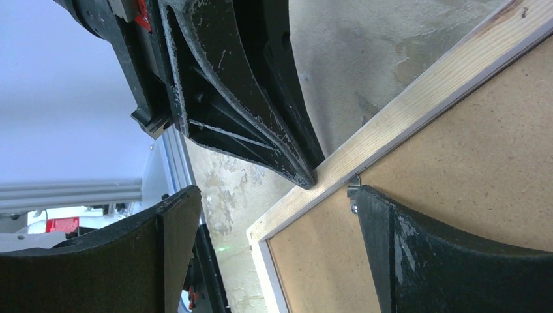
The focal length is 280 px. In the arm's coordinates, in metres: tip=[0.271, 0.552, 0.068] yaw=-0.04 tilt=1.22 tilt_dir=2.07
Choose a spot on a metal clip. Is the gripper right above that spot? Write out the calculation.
Metal clip: pixel (354, 186)
Going straight down, the gripper lands at: (331, 187)
Error right in the image ≈ 0.018 m
Error up in the image ≈ 0.002 m
Image right, in the arm's axes = (cos(yaw), sin(yaw)) = (cos(-0.04), sin(-0.04)) = (0.999, -0.040)
Image up, in the arm's axes = (-sin(yaw), cos(yaw)) = (0.040, 0.999)
Move = error right × image right + error up × image up = 0.018 × (0.999, -0.040) + 0.002 × (0.040, 0.999) = (0.018, 0.001) m
Goal = tip + move = (0.271, 0.552) + (0.018, 0.001) = (0.289, 0.553) m
Length of the move = √(0.018² + 0.001²) = 0.018 m
Lined up (within 0.02 m)? 0.018 < 0.02, so yes
